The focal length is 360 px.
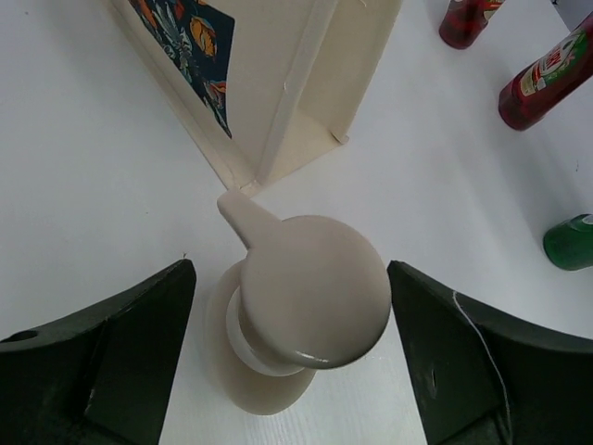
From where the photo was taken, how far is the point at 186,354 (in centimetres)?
27.7

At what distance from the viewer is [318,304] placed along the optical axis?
0.11 m

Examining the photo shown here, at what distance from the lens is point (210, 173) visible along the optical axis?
1.129ft

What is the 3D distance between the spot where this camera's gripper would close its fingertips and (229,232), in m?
0.19

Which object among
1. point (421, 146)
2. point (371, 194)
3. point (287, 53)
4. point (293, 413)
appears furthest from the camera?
point (421, 146)

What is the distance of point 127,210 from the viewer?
1.011 feet

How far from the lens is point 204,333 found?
0.29m

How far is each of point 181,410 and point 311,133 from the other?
27.1 cm

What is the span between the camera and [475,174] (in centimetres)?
44.1

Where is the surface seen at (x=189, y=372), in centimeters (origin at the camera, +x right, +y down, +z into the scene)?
(-8.2, 11.1, 27.3)

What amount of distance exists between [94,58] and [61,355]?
0.39 meters

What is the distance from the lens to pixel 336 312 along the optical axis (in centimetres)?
10.5

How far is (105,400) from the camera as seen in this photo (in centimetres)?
8.1

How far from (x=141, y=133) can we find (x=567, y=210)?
0.52 metres

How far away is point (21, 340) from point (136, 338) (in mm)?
29

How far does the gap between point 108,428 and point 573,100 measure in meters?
0.73

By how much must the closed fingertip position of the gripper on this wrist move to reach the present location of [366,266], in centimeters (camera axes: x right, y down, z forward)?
(2.3, -0.7, -3.6)

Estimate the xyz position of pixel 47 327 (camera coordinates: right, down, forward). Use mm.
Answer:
(-58, 24, 83)

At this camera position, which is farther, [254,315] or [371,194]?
[371,194]

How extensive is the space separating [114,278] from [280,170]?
0.18 m

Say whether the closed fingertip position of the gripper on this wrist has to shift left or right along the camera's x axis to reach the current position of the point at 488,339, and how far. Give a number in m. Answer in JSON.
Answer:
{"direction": "right", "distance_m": 0.043}

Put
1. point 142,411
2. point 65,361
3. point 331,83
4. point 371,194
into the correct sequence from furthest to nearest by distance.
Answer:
1. point 371,194
2. point 331,83
3. point 142,411
4. point 65,361

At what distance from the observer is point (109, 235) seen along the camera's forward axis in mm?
297

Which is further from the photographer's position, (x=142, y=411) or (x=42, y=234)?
(x=42, y=234)

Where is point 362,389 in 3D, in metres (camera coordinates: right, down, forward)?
(0.055, 0.138, 0.303)

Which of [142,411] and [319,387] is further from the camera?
[319,387]

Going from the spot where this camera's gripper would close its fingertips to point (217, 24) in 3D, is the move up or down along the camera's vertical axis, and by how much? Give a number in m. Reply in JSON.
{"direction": "up", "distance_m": 0.152}
